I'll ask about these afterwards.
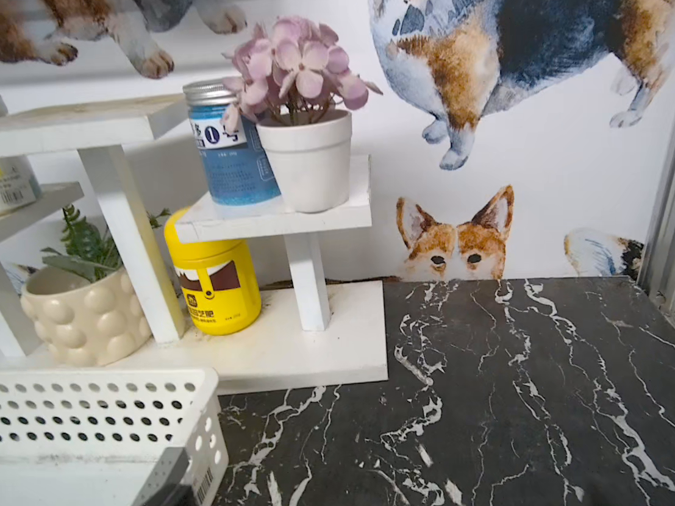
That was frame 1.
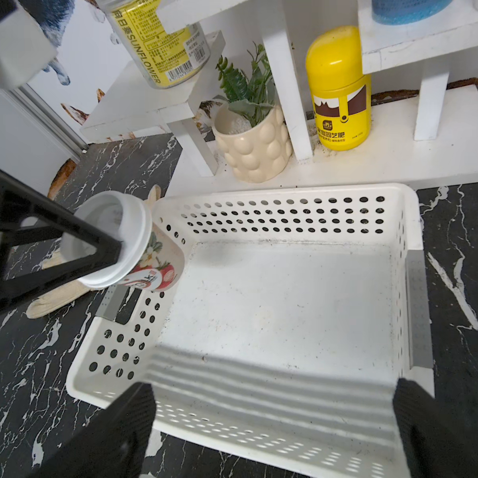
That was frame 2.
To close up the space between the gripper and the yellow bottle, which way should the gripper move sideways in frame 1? Left
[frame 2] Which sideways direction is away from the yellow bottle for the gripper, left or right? Left
